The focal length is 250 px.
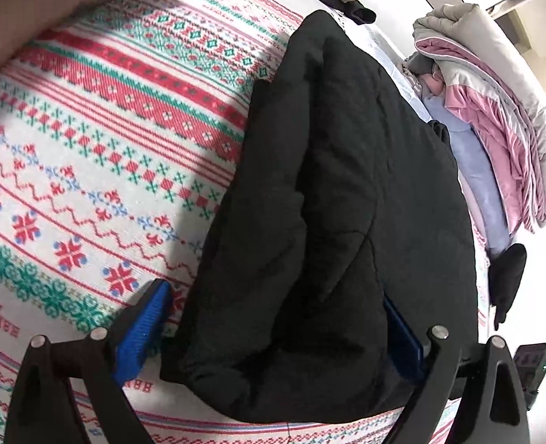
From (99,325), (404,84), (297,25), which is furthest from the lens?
(404,84)

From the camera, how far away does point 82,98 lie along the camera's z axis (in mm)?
94

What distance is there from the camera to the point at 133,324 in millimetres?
73

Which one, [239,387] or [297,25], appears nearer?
[239,387]

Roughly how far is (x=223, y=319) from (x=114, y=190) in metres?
0.080

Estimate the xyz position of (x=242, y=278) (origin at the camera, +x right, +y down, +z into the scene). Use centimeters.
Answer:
(-1.3, 2.3, 9.9)

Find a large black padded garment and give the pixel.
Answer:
(328,204)

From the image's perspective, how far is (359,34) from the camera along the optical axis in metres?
0.458

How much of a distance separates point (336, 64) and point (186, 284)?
0.613ft

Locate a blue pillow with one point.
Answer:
(475, 176)

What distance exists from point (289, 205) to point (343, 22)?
60.1 cm

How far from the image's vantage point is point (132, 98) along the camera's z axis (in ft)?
0.376

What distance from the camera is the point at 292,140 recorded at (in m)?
0.133

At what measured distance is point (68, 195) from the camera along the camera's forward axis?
85mm

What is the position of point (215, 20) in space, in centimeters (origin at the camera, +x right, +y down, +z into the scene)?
(-5.5, -19.8, 17.4)

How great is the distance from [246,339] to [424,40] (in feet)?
2.360

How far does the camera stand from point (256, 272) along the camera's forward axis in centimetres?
10.1

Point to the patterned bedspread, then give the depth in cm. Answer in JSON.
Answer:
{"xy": [89, 132], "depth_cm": 9.6}

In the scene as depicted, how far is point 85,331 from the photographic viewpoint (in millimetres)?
76

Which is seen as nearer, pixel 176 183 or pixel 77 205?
pixel 77 205
